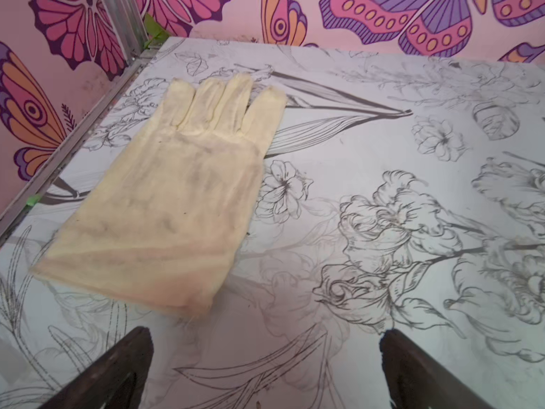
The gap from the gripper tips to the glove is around 143 mm.
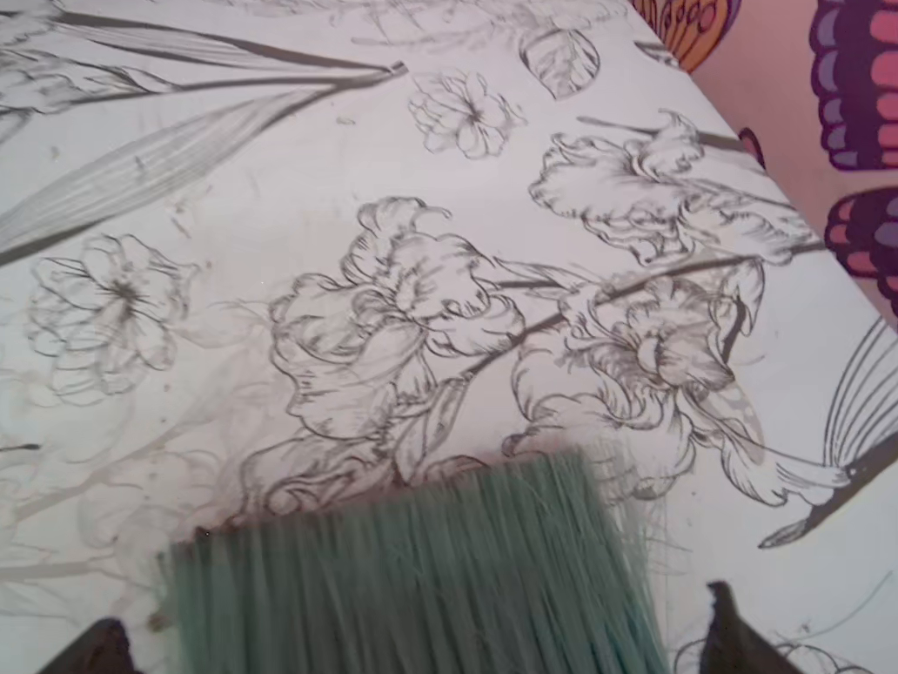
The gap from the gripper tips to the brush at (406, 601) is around 61 mm.
